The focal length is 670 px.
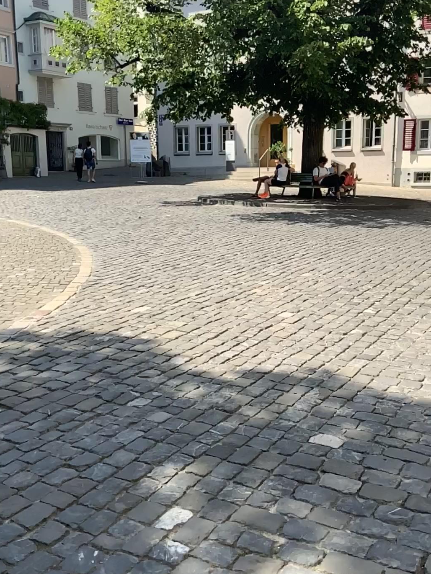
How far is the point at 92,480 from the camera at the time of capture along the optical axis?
10.2ft

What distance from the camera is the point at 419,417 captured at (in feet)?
12.2

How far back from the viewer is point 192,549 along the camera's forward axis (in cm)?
254

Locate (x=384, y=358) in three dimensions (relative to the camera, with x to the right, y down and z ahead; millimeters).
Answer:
(1199, 507, 4714)

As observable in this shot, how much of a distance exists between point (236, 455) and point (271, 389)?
0.92 metres

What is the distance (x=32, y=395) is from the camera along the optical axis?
415 cm

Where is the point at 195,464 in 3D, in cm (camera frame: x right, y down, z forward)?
(-9, 86, 322)

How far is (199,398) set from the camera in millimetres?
4050

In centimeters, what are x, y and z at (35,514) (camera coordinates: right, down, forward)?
(-75, 95, 282)

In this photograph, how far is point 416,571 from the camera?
238cm

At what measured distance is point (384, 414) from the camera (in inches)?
148

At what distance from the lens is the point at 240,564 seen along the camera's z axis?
7.99ft

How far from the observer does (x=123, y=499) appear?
9.61 ft
